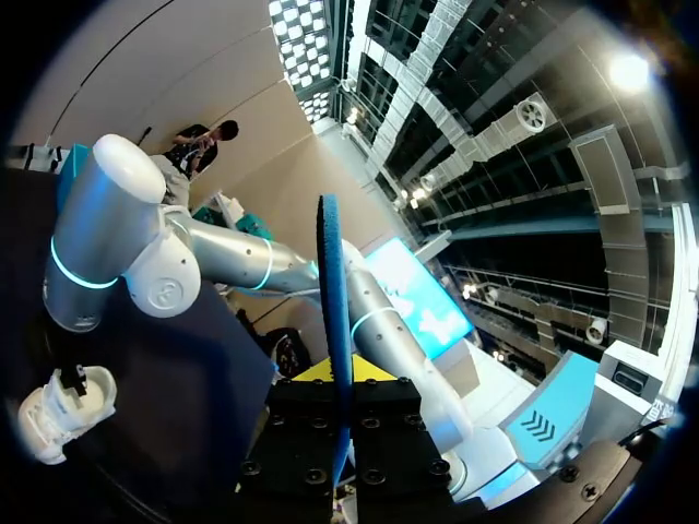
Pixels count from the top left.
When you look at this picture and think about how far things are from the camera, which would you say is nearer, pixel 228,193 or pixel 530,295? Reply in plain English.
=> Going with pixel 228,193.
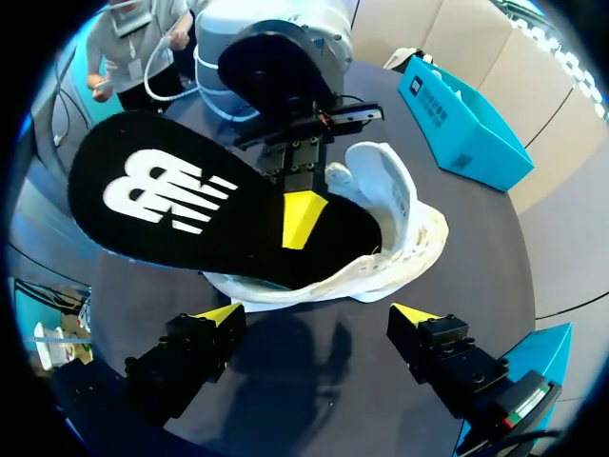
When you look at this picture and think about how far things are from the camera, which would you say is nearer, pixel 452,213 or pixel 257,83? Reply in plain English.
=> Going with pixel 257,83.
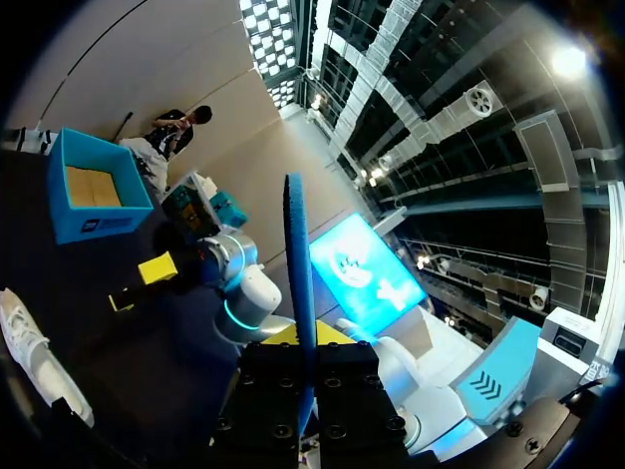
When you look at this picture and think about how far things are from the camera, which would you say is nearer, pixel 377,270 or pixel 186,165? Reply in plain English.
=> Going with pixel 377,270.
